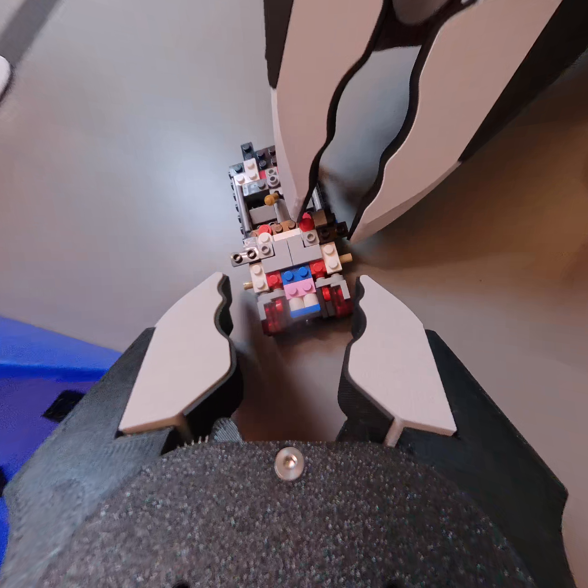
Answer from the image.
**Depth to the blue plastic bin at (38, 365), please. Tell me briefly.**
I'd estimate 7.1 cm.

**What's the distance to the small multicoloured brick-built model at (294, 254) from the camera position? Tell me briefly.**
Its depth is about 13.1 cm.

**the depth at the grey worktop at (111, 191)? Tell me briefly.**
It's 18.5 cm away.

